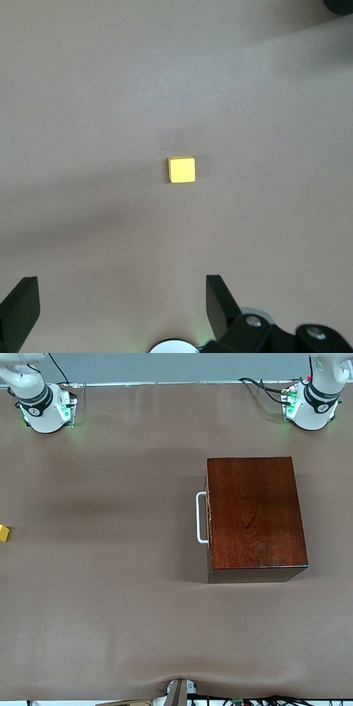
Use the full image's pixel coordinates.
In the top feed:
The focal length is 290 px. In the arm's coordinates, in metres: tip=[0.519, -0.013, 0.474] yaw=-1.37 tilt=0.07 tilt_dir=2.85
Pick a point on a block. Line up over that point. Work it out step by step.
Block: pixel (181, 169)
Where the gripper would land: (141, 166)
Error right in the picture ≈ 0.085 m
Error up in the picture ≈ -0.001 m
Picture right, in the arm's axes = (cos(yaw), sin(yaw)) = (cos(-1.37), sin(-1.37)) = (0.199, -0.980)
Picture up, in the arm's axes = (-sin(yaw), cos(yaw)) = (0.980, 0.199)
Move = error right × picture right + error up × picture up = 0.085 × (0.199, -0.980) + (-0.001) × (0.980, 0.199) = (0.016, -0.083) m
Target = tip + move = (0.519, -0.013) + (0.016, -0.083) = (0.535, -0.096) m
Length of the move = √(0.016² + (-0.083)²) = 0.085 m
Lined up to begin with (within 0.02 m)? 0.085 ≥ 0.02, so no
